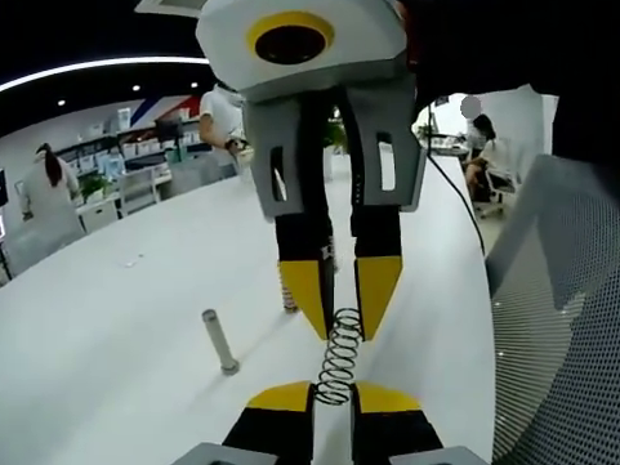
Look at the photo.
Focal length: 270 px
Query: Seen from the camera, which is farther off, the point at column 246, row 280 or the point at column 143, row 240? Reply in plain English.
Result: Of the pair the point at column 246, row 280 and the point at column 143, row 240, the one farther out is the point at column 143, row 240.
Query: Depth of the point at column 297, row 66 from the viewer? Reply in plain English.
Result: Along the camera's viewing axis, the point at column 297, row 66 is 9.3 centimeters out.
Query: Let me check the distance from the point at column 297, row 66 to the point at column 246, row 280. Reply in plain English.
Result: The distance from the point at column 297, row 66 to the point at column 246, row 280 is 29.1 centimeters.
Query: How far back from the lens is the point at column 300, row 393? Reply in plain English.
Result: By my estimate, the point at column 300, row 393 is 8.6 centimeters from the camera.
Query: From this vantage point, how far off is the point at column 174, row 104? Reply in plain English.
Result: The camera sees the point at column 174, row 104 at a depth of 493.1 centimeters.
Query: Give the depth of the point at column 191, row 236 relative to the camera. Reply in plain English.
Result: The camera sees the point at column 191, row 236 at a depth of 56.0 centimeters.
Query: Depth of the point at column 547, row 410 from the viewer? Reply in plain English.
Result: The estimated depth of the point at column 547, row 410 from the camera is 9.7 centimeters.
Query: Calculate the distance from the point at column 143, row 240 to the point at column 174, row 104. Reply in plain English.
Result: The distance of the point at column 143, row 240 from the point at column 174, row 104 is about 576.6 centimeters.
